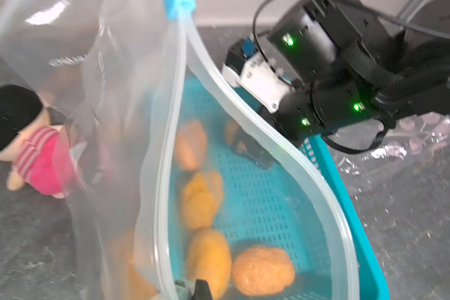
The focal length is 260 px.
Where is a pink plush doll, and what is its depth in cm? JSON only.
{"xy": [11, 133], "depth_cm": 39.3}
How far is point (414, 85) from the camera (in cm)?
19.9
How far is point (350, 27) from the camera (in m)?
0.22
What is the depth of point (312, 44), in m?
0.24
